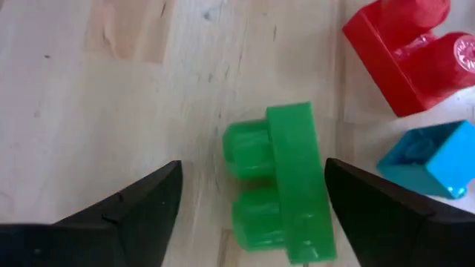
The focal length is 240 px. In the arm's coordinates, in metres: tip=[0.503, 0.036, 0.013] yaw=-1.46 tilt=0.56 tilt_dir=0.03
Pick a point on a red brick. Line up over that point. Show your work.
Red brick: pixel (412, 51)
Going straight down, the gripper lands at: (259, 172)
Error right in the image ≈ 0.080 m
Error up in the image ≈ 0.061 m
Image right, in the arm's axes = (cos(yaw), sin(yaw)) = (cos(-1.46), sin(-1.46)) = (0.111, -0.994)
Image up, in the arm's axes = (-sin(yaw), cos(yaw)) = (0.994, 0.111)
Move = error right * image right + error up * image up = 0.080 * (0.111, -0.994) + 0.061 * (0.994, 0.111) = (0.070, -0.073) m
New position = tip + move = (0.503, 0.036) + (0.070, -0.073) = (0.573, -0.037) m
Distance to move = sqrt(0.070^2 + (-0.073)^2) = 0.101 m
Already lined up (within 0.02 m)? 0.101 >= 0.02, so no
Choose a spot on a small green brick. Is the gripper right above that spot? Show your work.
Small green brick: pixel (280, 178)
Going straight down, the gripper lands at: (259, 172)
Error right in the image ≈ 0.007 m
Error up in the image ≈ -0.003 m
Image right, in the arm's axes = (cos(yaw), sin(yaw)) = (cos(-1.46), sin(-1.46)) = (0.111, -0.994)
Image up, in the arm's axes = (-sin(yaw), cos(yaw)) = (0.994, 0.111)
Move = error right * image right + error up * image up = 0.007 * (0.111, -0.994) + (-0.003) * (0.994, 0.111) = (-0.002, -0.007) m
New position = tip + move = (0.503, 0.036) + (-0.002, -0.007) = (0.501, 0.029) m
Distance to move = sqrt((-0.002)^2 + (-0.007)^2) = 0.007 m
Lined up (within 0.02 m)? 0.007 < 0.02, so yes
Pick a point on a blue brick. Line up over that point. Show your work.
Blue brick: pixel (435, 157)
Going straight down, the gripper lands at: (259, 172)
Error right in the image ≈ 0.078 m
Error up in the image ≈ 0.006 m
Image right, in the arm's axes = (cos(yaw), sin(yaw)) = (cos(-1.46), sin(-1.46)) = (0.111, -0.994)
Image up, in the arm's axes = (-sin(yaw), cos(yaw)) = (0.994, 0.111)
Move = error right * image right + error up * image up = 0.078 * (0.111, -0.994) + 0.006 * (0.994, 0.111) = (0.015, -0.077) m
New position = tip + move = (0.503, 0.036) + (0.015, -0.077) = (0.518, -0.041) m
Distance to move = sqrt(0.015^2 + (-0.077)^2) = 0.078 m
Already lined up (within 0.02 m)? 0.078 >= 0.02, so no
